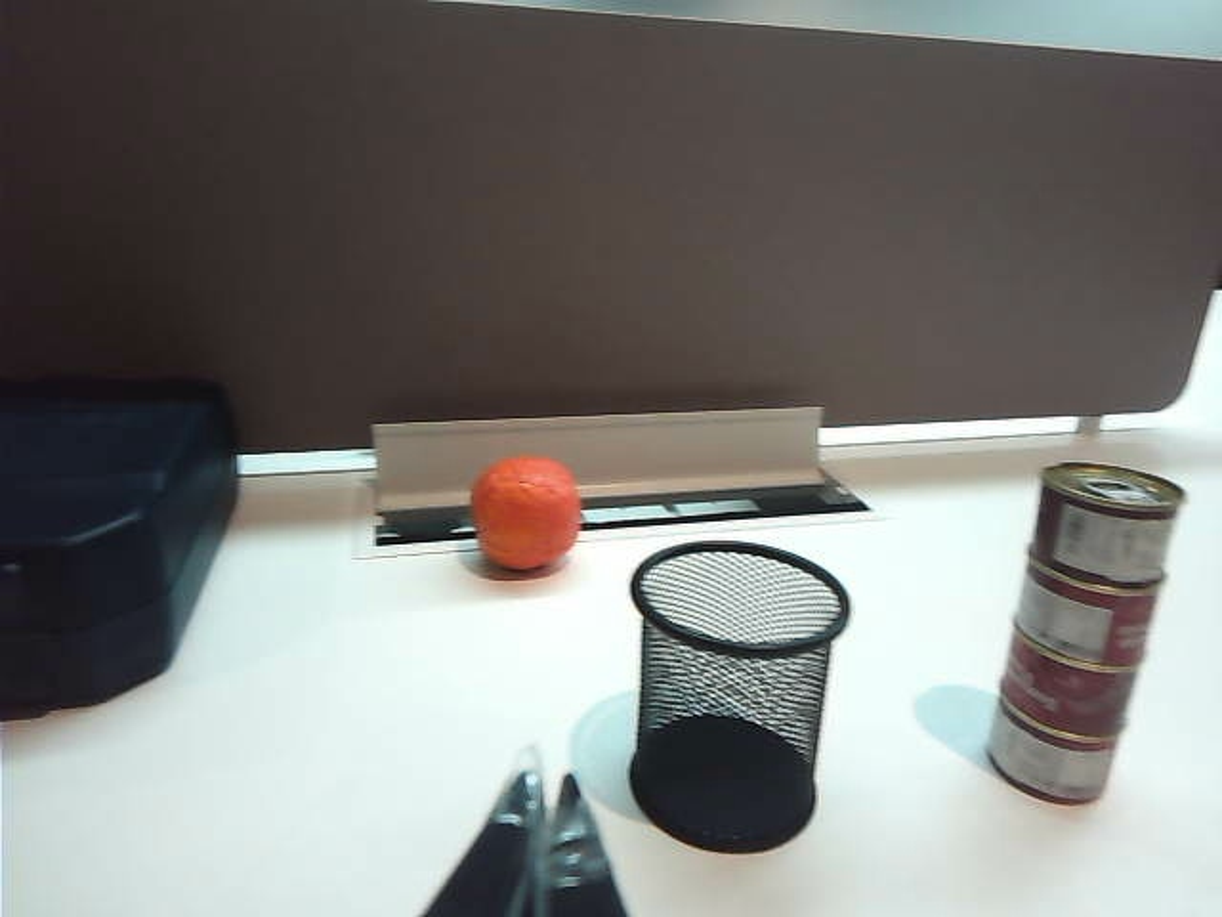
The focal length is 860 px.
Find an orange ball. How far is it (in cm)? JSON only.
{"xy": [524, 497], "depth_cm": 52.6}
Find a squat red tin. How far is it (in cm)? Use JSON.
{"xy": [1075, 696], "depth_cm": 36.7}
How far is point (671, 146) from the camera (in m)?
0.650
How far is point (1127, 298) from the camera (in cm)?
80.8
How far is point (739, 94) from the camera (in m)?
0.648
